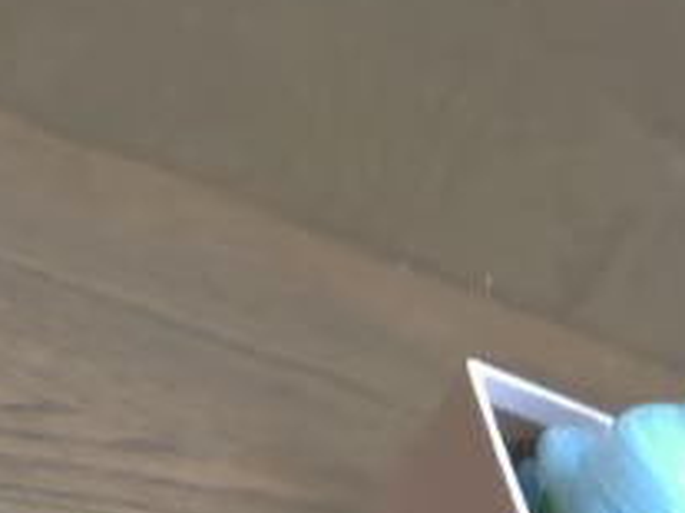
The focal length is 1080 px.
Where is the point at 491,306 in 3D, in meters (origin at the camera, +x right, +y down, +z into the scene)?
(0.085, 0.030, 0.690)

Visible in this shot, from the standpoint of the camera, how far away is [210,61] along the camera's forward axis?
1.953ft

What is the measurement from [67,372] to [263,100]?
0.816 feet

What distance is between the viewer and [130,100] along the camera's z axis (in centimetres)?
59.9

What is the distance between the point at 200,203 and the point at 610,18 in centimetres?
24.1

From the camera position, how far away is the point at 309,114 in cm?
62.3

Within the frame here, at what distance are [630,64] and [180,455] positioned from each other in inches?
14.46

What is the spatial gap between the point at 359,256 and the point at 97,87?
0.604 ft

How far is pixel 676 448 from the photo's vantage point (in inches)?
12.00

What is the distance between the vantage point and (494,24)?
0.62m

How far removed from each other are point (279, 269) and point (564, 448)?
0.27m

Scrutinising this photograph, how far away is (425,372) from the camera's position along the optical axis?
1.875ft

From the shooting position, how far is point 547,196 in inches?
26.77

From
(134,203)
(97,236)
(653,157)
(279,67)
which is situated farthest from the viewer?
(653,157)

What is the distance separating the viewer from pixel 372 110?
2.065ft

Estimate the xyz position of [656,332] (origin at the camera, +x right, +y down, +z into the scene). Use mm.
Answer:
(191, 48, 745)

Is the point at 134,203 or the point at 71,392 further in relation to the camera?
the point at 134,203

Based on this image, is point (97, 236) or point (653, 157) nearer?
point (97, 236)

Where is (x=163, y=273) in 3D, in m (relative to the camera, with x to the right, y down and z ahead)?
(-0.087, 0.008, 0.521)

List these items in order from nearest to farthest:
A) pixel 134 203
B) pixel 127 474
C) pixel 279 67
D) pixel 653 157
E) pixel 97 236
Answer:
pixel 127 474, pixel 97 236, pixel 134 203, pixel 279 67, pixel 653 157

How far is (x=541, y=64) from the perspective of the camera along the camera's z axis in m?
0.64

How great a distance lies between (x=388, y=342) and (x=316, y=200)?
115 millimetres
